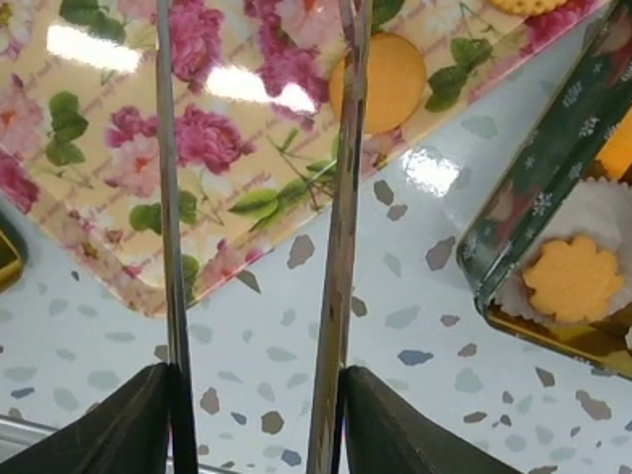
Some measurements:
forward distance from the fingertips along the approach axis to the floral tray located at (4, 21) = 18.8cm
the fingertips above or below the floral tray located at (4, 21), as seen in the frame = Below
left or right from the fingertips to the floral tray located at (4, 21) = Left
